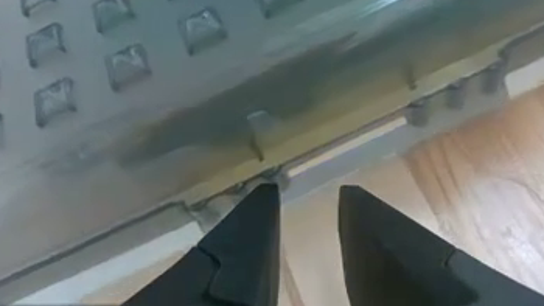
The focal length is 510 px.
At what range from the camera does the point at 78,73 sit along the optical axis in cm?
10.7

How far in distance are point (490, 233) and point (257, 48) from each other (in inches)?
3.41

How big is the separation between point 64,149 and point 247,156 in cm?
3.8

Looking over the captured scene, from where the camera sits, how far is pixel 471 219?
0.144 m

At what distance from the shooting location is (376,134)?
0.393 ft

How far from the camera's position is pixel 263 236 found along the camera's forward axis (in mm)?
80

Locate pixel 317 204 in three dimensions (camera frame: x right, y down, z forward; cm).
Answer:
(1.4, 1.5, 15.5)

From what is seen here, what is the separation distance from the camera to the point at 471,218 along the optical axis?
0.472ft

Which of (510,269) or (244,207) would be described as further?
(510,269)

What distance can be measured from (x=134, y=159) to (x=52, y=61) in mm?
31

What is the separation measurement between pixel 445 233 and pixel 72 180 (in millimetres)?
100

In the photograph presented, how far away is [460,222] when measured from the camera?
0.144 meters

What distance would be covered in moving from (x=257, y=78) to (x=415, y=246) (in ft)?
0.143

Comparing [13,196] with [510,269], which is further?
[510,269]

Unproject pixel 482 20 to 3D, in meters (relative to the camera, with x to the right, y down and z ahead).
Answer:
(0.044, -0.028, 0.104)

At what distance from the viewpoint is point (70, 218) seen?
107mm

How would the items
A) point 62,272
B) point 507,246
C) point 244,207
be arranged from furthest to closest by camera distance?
point 507,246 > point 62,272 > point 244,207

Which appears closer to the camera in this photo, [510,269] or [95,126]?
[95,126]

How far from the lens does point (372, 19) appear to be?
9.9cm

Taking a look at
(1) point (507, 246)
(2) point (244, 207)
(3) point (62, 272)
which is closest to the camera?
(2) point (244, 207)

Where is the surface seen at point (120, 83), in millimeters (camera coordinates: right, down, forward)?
(-32, -15, 103)

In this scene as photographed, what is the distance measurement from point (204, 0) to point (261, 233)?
0.055m

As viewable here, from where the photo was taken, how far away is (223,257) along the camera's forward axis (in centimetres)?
7.3
